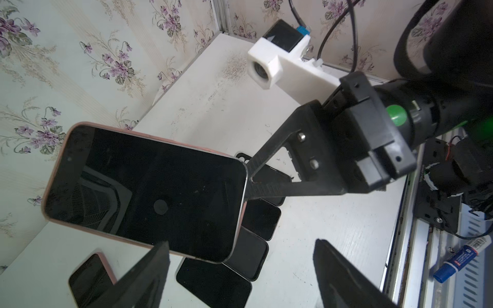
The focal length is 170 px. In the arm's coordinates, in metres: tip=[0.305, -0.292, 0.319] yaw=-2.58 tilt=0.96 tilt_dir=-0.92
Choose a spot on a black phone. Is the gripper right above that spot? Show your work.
Black phone: pixel (134, 186)
Going straight down, the gripper lands at: (261, 248)
Error right in the image ≈ -0.084 m
Error up in the image ≈ 0.040 m
Image right, in the arm's axes = (cos(yaw), sin(yaw)) = (cos(-2.58), sin(-2.58)) = (-0.846, -0.533)
Image up, in the arm's axes = (-sin(yaw), cos(yaw)) = (0.533, -0.846)
Move = error right × image right + error up × image up = -0.084 × (-0.846, -0.533) + 0.040 × (0.533, -0.846) = (0.092, 0.011) m
Target = tip + move = (0.305, -0.292) + (0.092, 0.011) = (0.397, -0.281) m
Length of the move = √(0.092² + 0.011²) = 0.093 m
Lined up (within 0.02 m)? 0.093 ≥ 0.02, so no
